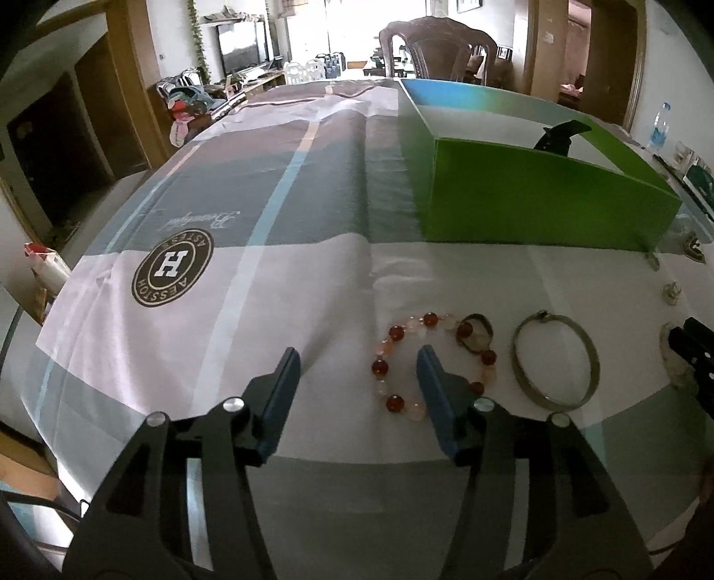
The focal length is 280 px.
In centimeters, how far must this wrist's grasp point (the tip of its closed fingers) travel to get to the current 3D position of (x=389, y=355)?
1.6

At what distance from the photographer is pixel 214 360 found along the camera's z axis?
13.2 centimetres

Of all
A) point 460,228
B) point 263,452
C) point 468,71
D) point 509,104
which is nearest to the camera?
point 263,452

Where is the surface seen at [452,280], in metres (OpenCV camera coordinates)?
(0.056, -0.001, 0.157)

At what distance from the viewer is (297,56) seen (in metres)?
4.01

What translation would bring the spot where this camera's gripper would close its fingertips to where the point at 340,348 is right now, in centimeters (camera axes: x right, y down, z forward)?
(-0.8, -0.2, 0.4)

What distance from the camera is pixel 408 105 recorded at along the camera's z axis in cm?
18.9

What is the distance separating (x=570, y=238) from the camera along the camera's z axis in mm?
164

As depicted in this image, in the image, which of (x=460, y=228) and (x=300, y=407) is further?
(x=460, y=228)

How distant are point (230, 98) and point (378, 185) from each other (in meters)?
3.48

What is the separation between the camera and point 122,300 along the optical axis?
0.534 ft

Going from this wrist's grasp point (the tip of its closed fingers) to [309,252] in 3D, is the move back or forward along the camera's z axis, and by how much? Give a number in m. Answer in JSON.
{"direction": "forward", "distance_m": 0.048}

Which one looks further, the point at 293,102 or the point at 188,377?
the point at 293,102

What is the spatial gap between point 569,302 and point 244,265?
0.718 feet

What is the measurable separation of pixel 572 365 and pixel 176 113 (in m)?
3.27

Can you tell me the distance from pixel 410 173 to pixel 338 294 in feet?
0.43

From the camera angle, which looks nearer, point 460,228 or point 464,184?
point 464,184

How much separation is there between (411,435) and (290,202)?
0.19 metres

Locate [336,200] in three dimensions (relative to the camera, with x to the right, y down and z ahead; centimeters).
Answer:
(-1.7, -6.5, 21.0)

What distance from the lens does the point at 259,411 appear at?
2.89 inches

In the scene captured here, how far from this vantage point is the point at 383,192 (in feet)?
0.72

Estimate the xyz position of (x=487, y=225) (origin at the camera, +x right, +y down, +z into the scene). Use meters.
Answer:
(0.084, -0.037, 0.163)

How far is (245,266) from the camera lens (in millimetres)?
175

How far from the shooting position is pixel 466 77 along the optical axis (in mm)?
1967

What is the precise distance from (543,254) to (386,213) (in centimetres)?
12.3

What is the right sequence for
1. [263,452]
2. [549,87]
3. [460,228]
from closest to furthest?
[263,452] → [460,228] → [549,87]

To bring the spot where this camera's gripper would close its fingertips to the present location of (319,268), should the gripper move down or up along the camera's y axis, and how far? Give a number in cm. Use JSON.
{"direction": "up", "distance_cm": 4.3}
